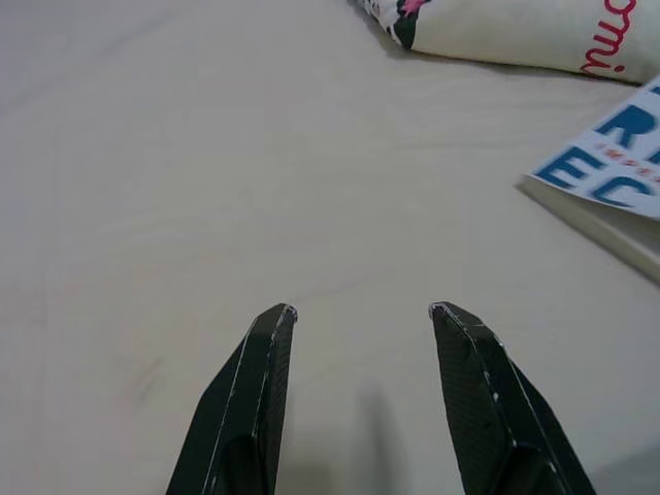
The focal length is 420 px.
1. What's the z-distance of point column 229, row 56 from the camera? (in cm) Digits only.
45.6
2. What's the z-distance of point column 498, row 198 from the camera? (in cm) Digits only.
29.2
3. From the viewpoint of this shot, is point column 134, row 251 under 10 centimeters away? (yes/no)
no
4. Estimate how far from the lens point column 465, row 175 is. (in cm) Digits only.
30.8
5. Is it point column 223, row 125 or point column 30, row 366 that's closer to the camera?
point column 30, row 366
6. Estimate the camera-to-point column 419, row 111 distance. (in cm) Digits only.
36.0
